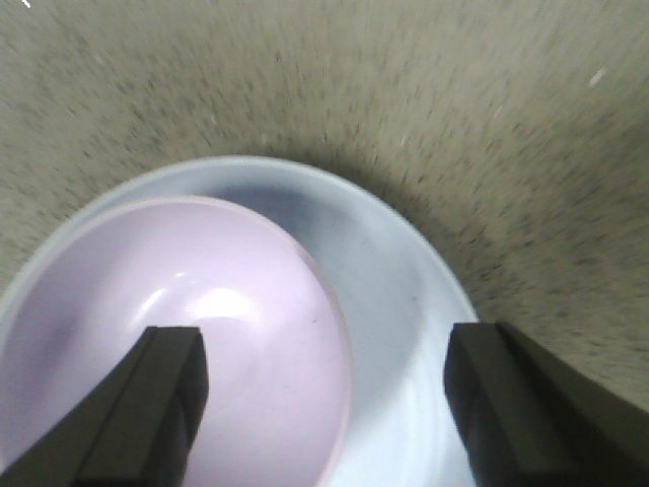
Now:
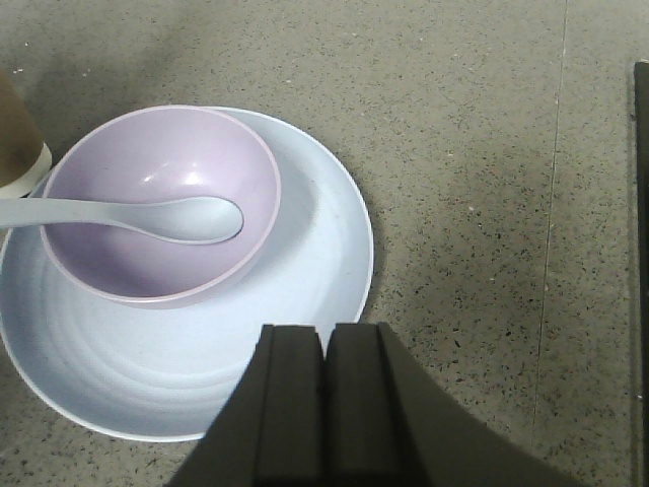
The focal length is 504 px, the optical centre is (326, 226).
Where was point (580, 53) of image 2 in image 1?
out of view
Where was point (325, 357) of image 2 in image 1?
on the gripper
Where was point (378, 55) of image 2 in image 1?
[548, 64]
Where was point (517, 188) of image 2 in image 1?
out of view
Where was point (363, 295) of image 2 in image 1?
out of view
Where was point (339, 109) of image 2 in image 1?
[470, 168]
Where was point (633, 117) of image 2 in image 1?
out of view
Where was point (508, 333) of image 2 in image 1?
out of view
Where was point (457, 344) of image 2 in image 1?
out of view
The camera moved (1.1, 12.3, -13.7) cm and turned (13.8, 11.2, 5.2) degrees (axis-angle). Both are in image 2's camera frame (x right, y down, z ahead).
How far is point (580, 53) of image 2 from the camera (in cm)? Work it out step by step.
Match in image 1: out of view, so can't triangulate
Estimated depth ≈ 44.5 cm
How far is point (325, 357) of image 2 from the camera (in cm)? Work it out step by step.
Match in image 1: it moves with the camera, so can't triangulate
Estimated depth ≈ 10.4 cm
